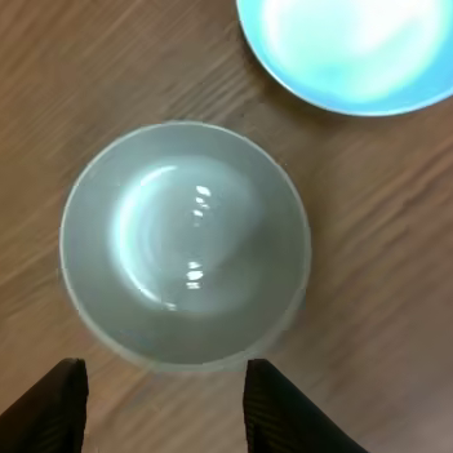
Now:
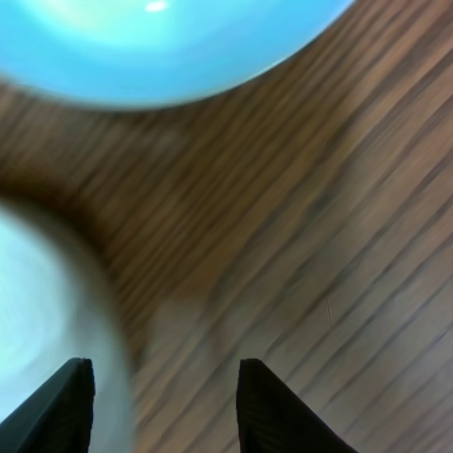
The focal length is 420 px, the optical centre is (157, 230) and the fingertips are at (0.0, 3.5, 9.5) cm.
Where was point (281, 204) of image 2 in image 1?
[389, 197]
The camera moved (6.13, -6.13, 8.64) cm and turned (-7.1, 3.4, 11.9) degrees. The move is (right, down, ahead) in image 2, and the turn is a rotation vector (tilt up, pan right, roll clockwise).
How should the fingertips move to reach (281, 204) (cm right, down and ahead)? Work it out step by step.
In image 1: (389, 197)
Lens distortion: small
Without the rotation = (389, 197) rotated by (7.1, -3.4, -11.9) degrees = (346, 101)
Parallax in y = 101 − 204 = -103 px
Pixels from centre = 101 − 230 = -129 px
Depth = (focal length × move down − pixels from centre × move ahead) ÷ parallax = (420 × (-6.13) − (-129) × 8.64) ÷ (-103) = (-2574.6 − (-1114.56)) ÷ (-103) = -1460.04 ÷ (-103) = 14.2 cm
Right of the camera = (x − centre x) × depth ÷ focal length = (281 − 157) × 14.2 ÷ 420 = 4.2 cm
Down from the camera = (y − centre y) × depth ÷ focal length = (204 − 230) × 14.2 ÷ 420 = -0.9 cm
Offset = (right, down, depth) − fingertips = (4.2, -0.9, 14.2) − (0.0, 3.5, 9.5) = (4.2, -4.4, 4.7) cm
Would the fingertips close on that exact spot? no
